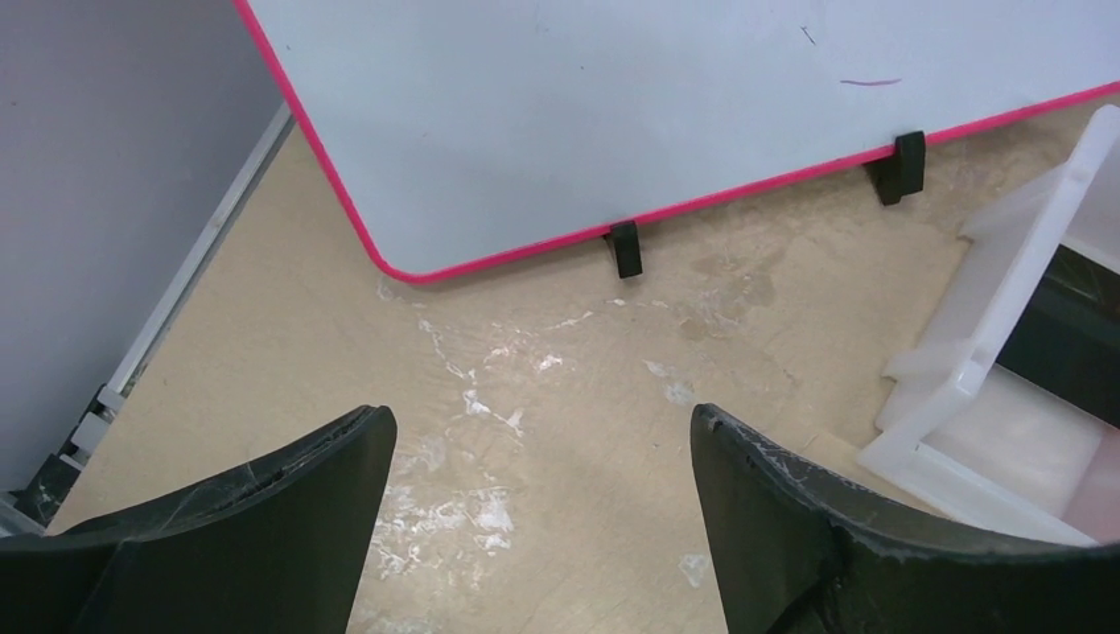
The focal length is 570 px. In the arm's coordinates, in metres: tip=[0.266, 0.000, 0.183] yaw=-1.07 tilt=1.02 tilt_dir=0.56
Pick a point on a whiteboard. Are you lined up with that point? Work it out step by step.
Whiteboard: pixel (519, 122)
Going straight down, the gripper lands at: (578, 426)
Offset right in the picture ≈ -0.025 m
Offset up in the picture ≈ 0.140 m
Picture right, in the arm's axes = (cos(yaw), sin(yaw)) = (cos(-1.07), sin(-1.07)) = (0.480, -0.877)
Picture up, in the arm's axes = (-sin(yaw), cos(yaw)) = (0.877, 0.480)
Move = offset right * picture right + offset up * picture up = -0.025 * (0.480, -0.877) + 0.140 * (0.877, 0.480) = (0.111, 0.089) m
New position = tip + move = (0.266, 0.000) + (0.111, 0.089) = (0.377, 0.089) m
Distance to move = sqrt(0.111^2 + 0.089^2) = 0.142 m
Lined up (within 0.02 m)? 0.142 >= 0.02, so no
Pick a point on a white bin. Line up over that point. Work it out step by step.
White bin: pixel (989, 448)
Going straight down, the gripper lands at: (578, 426)
Offset right in the picture ≈ 0.214 m
Offset up in the picture ≈ -0.011 m
Picture right, in the arm's axes = (cos(yaw), sin(yaw)) = (cos(-1.07), sin(-1.07)) = (0.480, -0.877)
Picture up, in the arm's axes = (-sin(yaw), cos(yaw)) = (0.877, 0.480)
Move = offset right * picture right + offset up * picture up = 0.214 * (0.480, -0.877) + (-0.011) * (0.877, 0.480) = (0.093, -0.193) m
New position = tip + move = (0.266, 0.000) + (0.093, -0.193) = (0.359, -0.193) m
Distance to move = sqrt(0.093^2 + (-0.193)^2) = 0.214 m
Already lined up (within 0.02 m)? 0.214 >= 0.02, so no
